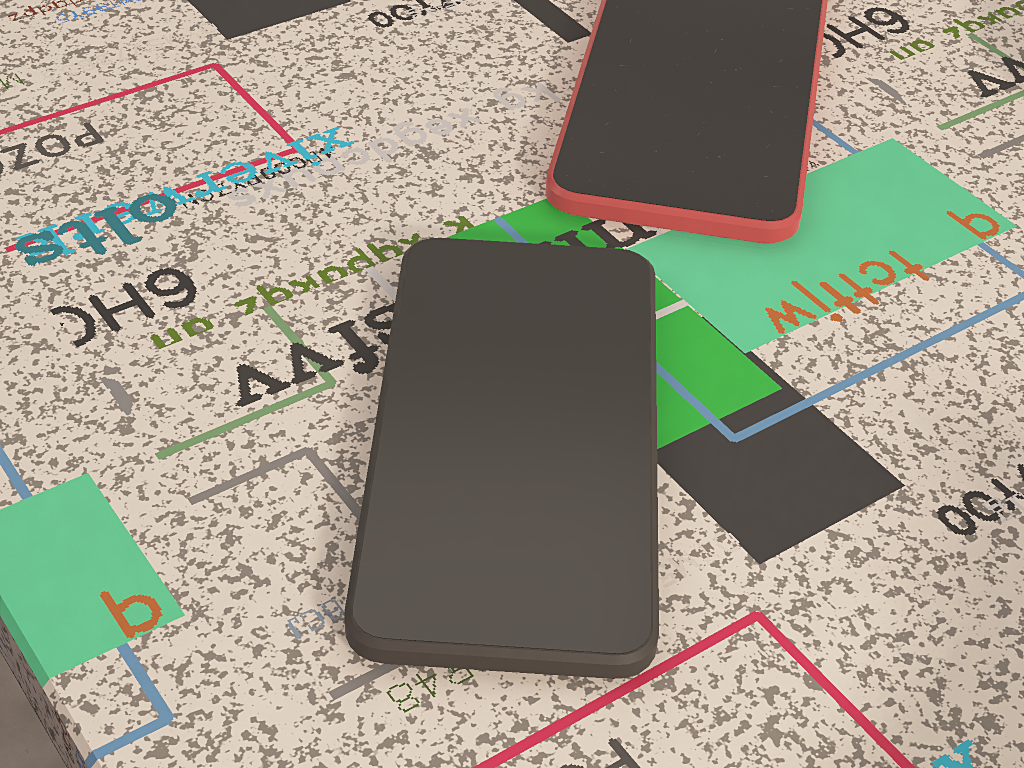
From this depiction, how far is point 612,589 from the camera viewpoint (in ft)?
1.273

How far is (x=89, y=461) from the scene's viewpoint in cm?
42.3

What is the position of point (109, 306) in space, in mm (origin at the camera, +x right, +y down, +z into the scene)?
(-112, -22, 467)

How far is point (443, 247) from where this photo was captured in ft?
1.567

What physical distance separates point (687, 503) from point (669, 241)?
0.105m

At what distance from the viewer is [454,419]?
42.7cm

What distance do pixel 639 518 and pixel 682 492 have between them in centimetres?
2.2

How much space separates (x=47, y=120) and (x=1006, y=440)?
30.7cm

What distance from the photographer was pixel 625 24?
1.866 feet

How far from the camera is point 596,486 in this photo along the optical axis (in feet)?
1.350

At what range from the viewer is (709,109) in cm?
53.3

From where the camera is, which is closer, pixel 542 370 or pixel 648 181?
pixel 542 370

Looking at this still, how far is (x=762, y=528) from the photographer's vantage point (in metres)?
0.414

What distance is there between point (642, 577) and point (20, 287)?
20.0 centimetres

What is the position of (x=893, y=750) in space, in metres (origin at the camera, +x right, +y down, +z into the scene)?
(0.083, 0.080, 0.368)

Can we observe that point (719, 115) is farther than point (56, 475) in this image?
Yes

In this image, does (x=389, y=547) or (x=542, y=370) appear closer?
(x=389, y=547)
